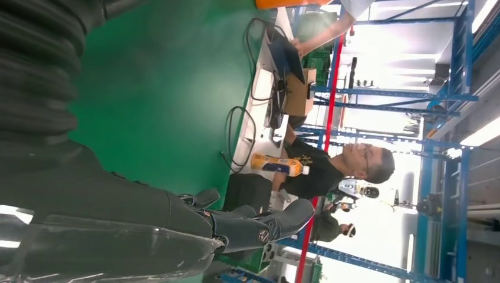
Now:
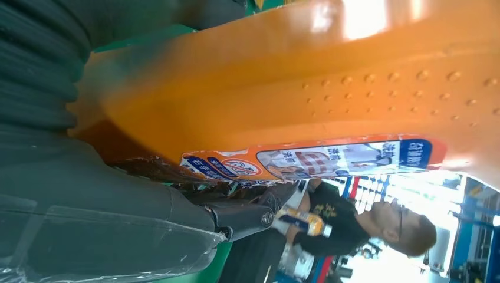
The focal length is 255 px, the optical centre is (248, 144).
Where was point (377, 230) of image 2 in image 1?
[348, 171]
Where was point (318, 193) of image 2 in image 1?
[293, 147]
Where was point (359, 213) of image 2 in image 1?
[332, 157]
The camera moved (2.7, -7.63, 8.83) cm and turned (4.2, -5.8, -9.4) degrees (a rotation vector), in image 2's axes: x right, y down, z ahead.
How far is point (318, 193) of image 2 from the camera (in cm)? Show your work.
Same point in image 1: (293, 147)
Lens distortion: small
Corrected for the turn = (293, 147) rotated by (-4.2, 5.8, 9.4) degrees = (318, 176)
Parallax in y = 176 − 193 = -17 px
Pixels from centre = 176 − 144 = 32 px
Depth = (focal length × move down − pixels from centre × move ahead) ÷ parallax = (255 × (-7.63) − 32 × 8.83) ÷ (-17) = (-1945.65 − 282.56) ÷ (-17) = -2228.21 ÷ (-17) = 131.1 cm
